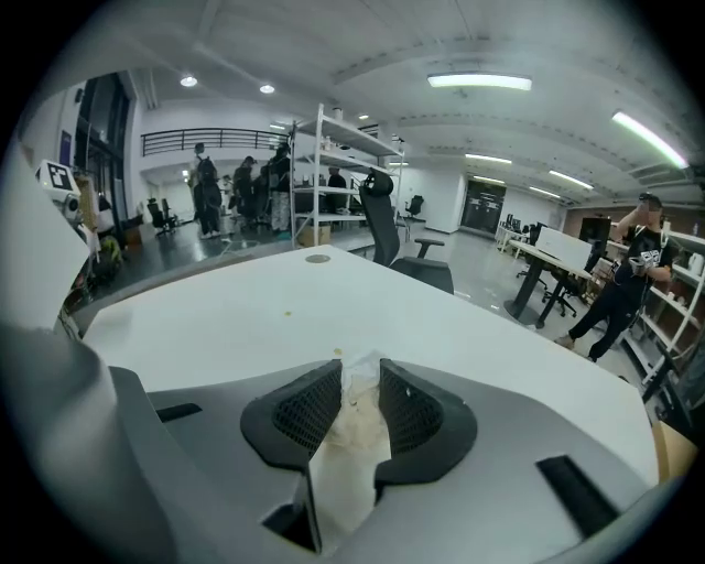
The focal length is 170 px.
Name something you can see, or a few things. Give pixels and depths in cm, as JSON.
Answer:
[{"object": "tissue", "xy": [350, 431], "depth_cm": 9.4}]

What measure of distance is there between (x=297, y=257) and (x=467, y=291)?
2.27 m

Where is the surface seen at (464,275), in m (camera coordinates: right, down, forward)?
(1.693, -0.083, 2.450)

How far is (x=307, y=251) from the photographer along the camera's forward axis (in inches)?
16.70

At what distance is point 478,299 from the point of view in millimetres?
1840

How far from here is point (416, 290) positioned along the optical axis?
0.28 m

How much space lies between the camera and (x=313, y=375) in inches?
3.31

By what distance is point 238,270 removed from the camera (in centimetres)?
30.5

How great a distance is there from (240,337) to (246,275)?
0.17m

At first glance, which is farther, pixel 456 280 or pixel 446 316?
pixel 456 280

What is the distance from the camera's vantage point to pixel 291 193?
6.844 feet

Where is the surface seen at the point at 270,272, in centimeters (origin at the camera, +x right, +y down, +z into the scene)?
(-17.5, -1.7, 30.5)

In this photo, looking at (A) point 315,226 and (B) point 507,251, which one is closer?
(A) point 315,226

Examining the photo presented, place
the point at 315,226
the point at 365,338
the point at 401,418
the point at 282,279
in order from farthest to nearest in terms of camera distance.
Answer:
the point at 315,226 > the point at 282,279 > the point at 365,338 > the point at 401,418

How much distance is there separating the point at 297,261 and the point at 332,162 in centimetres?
236.6

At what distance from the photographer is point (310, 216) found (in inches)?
77.31

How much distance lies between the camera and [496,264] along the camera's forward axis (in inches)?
122.39

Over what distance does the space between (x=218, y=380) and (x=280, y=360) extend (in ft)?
0.20
